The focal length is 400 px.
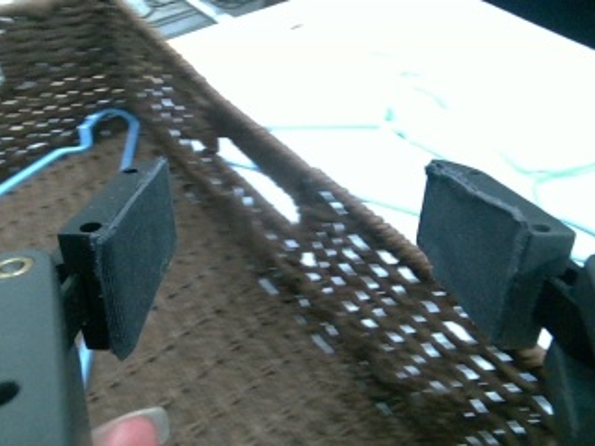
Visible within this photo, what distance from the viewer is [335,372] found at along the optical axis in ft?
0.803

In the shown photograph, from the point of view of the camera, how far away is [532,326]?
86 mm

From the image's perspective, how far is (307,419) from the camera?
227mm

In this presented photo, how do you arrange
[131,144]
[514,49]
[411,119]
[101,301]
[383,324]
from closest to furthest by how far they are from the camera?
[101,301] < [383,324] < [131,144] < [411,119] < [514,49]

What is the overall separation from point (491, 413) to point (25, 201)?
0.329 m

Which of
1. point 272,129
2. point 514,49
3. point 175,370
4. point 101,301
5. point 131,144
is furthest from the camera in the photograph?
point 514,49

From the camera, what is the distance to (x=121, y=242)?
7.9 centimetres

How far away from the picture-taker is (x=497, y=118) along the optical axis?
0.431 meters

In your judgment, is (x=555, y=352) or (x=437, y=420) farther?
(x=437, y=420)

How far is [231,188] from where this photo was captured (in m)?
0.261

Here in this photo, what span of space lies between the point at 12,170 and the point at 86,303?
308 millimetres

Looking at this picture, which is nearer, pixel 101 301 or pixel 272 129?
pixel 101 301

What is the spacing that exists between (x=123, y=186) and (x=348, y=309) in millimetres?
152

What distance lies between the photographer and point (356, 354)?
237 mm

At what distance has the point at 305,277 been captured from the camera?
23.5 cm

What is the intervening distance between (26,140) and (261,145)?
22.6cm

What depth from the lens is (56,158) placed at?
1.057 ft

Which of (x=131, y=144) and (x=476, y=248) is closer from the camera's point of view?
(x=476, y=248)

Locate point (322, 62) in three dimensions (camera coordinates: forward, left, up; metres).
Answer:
(0.466, -0.028, 0.185)

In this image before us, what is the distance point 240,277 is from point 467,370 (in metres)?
0.154

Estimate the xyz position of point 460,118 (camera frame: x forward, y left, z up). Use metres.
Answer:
(0.424, -0.165, 0.108)

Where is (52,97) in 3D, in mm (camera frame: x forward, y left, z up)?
(306, 196, 101)

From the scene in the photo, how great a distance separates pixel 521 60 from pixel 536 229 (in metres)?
0.530
